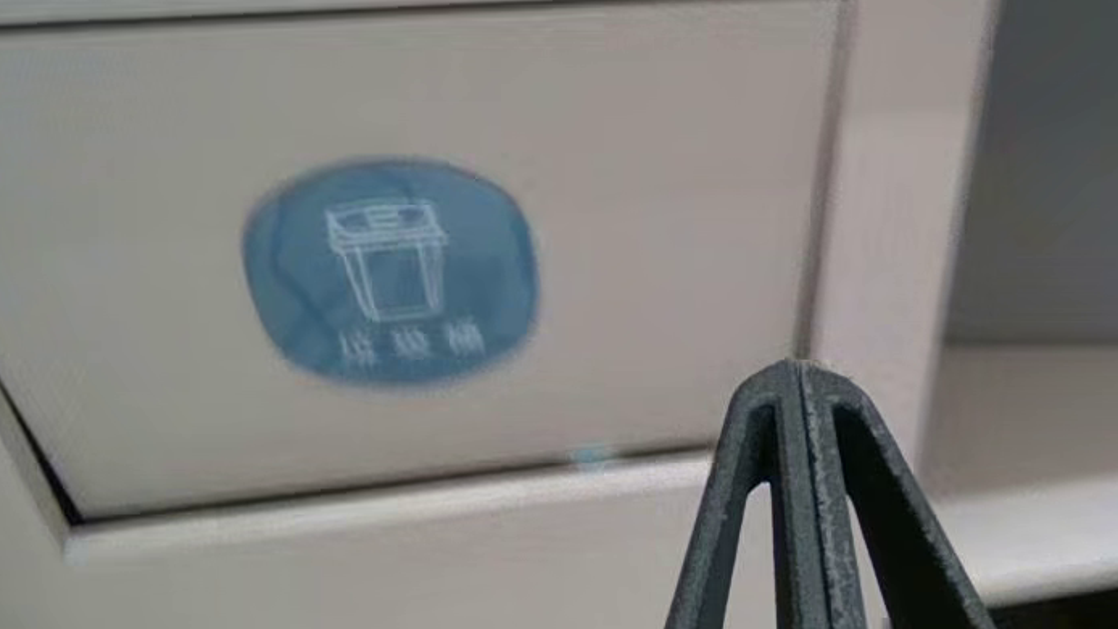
how wide the blue sticker is (centimetres)?
9.9 centimetres.
Distance of the blue sticker from the lens (centimetres)?
36.7 centimetres.
